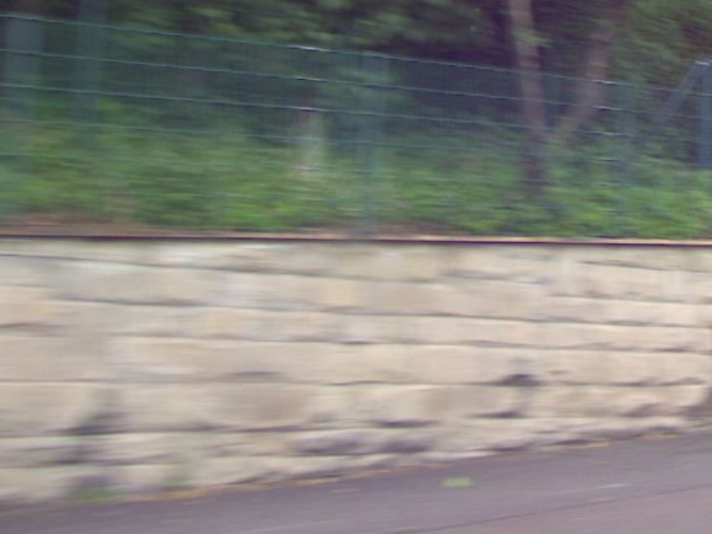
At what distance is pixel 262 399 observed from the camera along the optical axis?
729 centimetres

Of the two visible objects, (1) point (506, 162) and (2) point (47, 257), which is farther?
(1) point (506, 162)

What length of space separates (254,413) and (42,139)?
2.56 meters

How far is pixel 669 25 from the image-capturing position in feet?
38.5

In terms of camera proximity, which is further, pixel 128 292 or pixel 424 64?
pixel 424 64

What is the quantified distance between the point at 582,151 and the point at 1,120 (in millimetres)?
5379

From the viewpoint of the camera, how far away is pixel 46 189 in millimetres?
7502

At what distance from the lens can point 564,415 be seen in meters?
8.23

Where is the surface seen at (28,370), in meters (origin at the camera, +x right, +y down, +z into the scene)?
(-1.92, 0.59, 6.80)

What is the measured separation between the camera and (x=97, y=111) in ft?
28.7

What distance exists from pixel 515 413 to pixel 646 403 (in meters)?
1.33

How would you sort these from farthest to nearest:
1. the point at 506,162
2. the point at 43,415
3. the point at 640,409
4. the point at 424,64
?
the point at 424,64 > the point at 506,162 > the point at 640,409 > the point at 43,415

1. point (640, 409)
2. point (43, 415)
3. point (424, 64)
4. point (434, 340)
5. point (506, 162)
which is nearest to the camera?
point (43, 415)

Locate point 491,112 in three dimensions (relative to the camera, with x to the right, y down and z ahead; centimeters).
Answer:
(146, -159, 1112)

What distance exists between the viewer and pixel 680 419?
341 inches

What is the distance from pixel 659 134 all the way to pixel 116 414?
7.45 metres

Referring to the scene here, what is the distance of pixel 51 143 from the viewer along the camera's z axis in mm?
8110

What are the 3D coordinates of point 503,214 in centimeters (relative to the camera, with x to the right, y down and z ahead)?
(122, -41, 854)

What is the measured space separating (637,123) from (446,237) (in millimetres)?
4819

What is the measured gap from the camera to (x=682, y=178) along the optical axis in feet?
33.4

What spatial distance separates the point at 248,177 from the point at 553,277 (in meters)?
2.45

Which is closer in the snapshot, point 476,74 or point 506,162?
point 506,162

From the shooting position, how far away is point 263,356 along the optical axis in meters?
7.23
